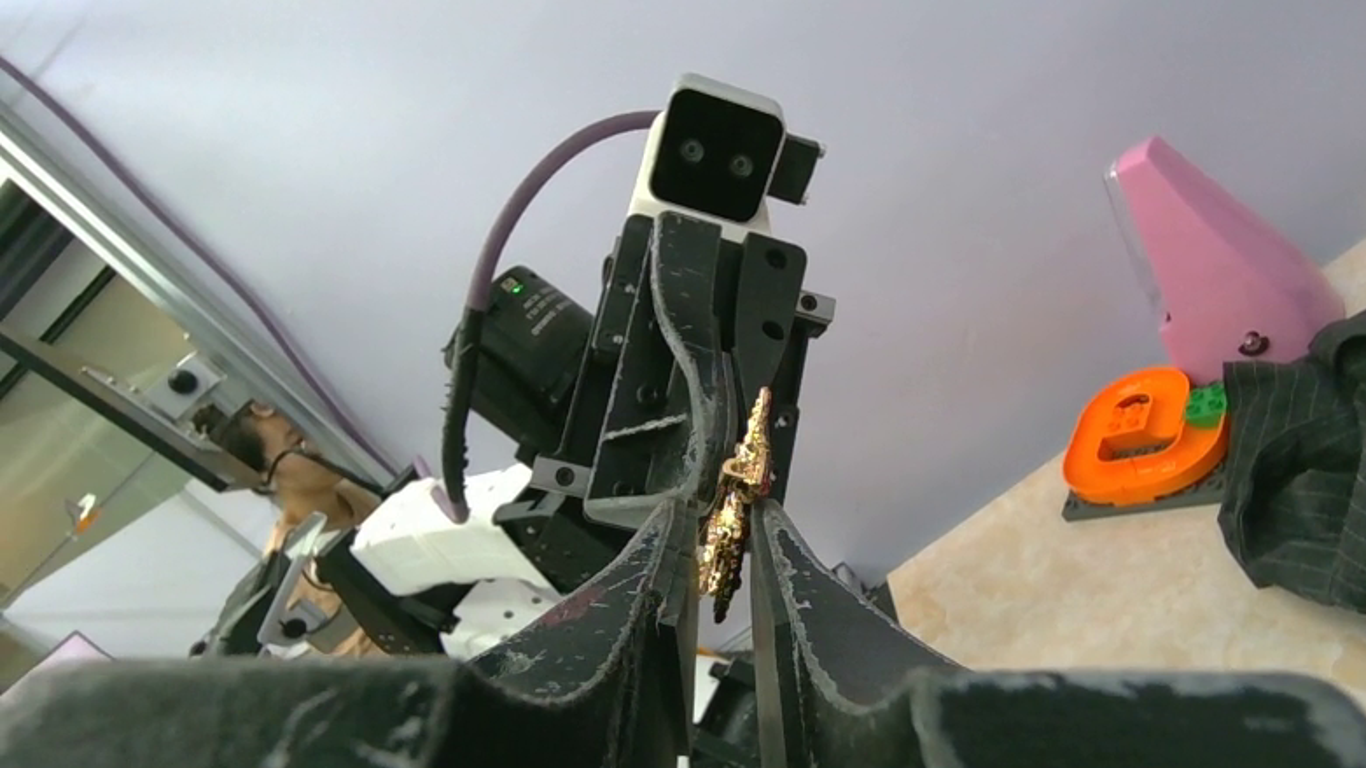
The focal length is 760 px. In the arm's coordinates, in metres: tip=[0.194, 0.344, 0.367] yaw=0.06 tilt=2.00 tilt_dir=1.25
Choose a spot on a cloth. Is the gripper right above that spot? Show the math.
Cloth: pixel (1310, 480)
Where the gripper would land: (722, 511)
Gap right in the picture ≈ 0.189 m
Gap up in the picture ≈ 0.243 m
Picture right, in the arm's axes = (cos(yaw), sin(yaw)) = (cos(0.06), sin(0.06)) = (0.998, 0.060)
Picture up, in the arm's axes = (-sin(yaw), cos(yaw)) = (-0.060, 0.998)
Move = gap right × picture right + gap up × picture up = 0.189 × (0.998, 0.060) + 0.243 × (-0.060, 0.998) = (0.174, 0.254) m
New position = tip + move = (0.194, 0.344) + (0.174, 0.254) = (0.368, 0.598) m
Distance to move = √(0.174² + 0.254²) = 0.308 m
Lined up (within 0.02 m)? 0.308 ≥ 0.02, so no
